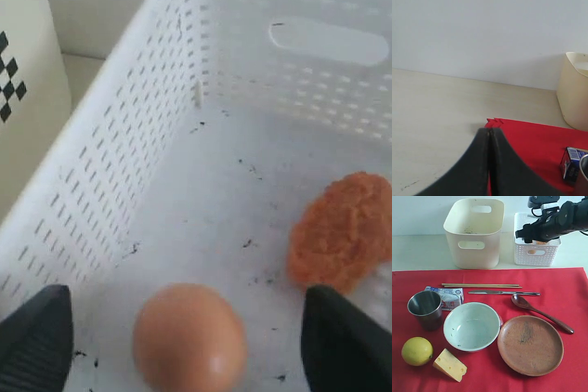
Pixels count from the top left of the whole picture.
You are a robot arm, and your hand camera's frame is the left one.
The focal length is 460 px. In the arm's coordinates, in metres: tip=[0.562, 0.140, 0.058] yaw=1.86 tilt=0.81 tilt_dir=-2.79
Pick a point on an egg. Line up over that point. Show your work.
Egg: pixel (189, 344)
Where the gripper would land: (194, 339)
Error right in the picture: about -0.002 m
Error up in the picture: about -0.002 m
Picture right, in the arm's axes = (cos(yaw), sin(yaw)) = (cos(1.86), sin(1.86)) = (-0.285, 0.958)
Picture up, in the arm's axes = (-sin(yaw), cos(yaw)) = (-0.958, -0.285)
Move = error right * picture right + error up * picture up = -0.002 * (-0.285, 0.958) + (-0.002) * (-0.958, -0.285) = (0.002, -0.001) m
Target = tip + move = (0.562, 0.140) + (0.002, -0.001) = (0.564, 0.139) m
Distance to move = sqrt(0.002^2 + (-0.001)^2) = 0.002 m
Lined up to begin with (within 0.02 m)? 0.002 < 0.02, so yes
